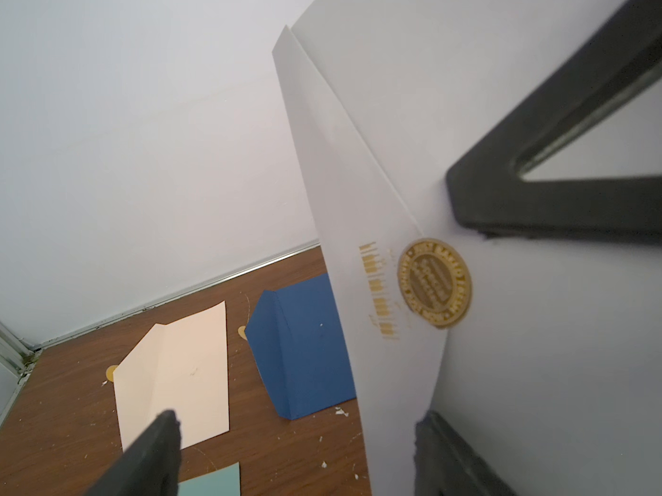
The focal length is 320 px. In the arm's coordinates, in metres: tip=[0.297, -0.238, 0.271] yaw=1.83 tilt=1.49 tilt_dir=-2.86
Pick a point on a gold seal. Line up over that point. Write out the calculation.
Gold seal: pixel (433, 283)
Where the gripper would land: below the picture
Offset right in the picture ~ 0.044 m
Offset up in the picture ~ 0.011 m
Picture right, in the arm's axes = (cos(yaw), sin(yaw)) = (cos(1.83), sin(1.83)) = (-0.256, 0.967)
Picture up, in the arm's axes = (-sin(yaw), cos(yaw)) = (-0.967, -0.256)
Move = offset right * picture right + offset up * picture up = 0.044 * (-0.256, 0.967) + 0.011 * (-0.967, -0.256) = (-0.022, 0.040) m
New position = tip + move = (0.297, -0.238) + (-0.022, 0.040) = (0.275, -0.198) m
Length of the move = sqrt((-0.022)**2 + 0.040**2) = 0.046 m
Lined up before the move (within 0.02 m)? 0.046 >= 0.02, so no
